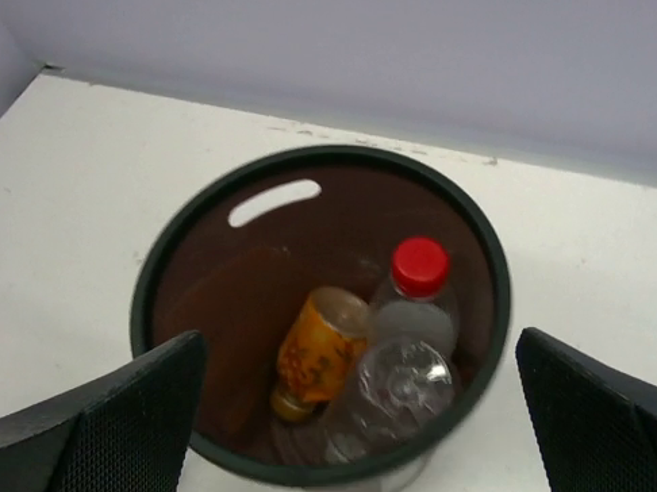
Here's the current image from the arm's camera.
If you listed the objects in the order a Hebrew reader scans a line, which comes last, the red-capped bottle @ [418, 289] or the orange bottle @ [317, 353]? the orange bottle
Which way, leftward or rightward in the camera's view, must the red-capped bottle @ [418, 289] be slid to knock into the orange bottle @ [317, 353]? leftward
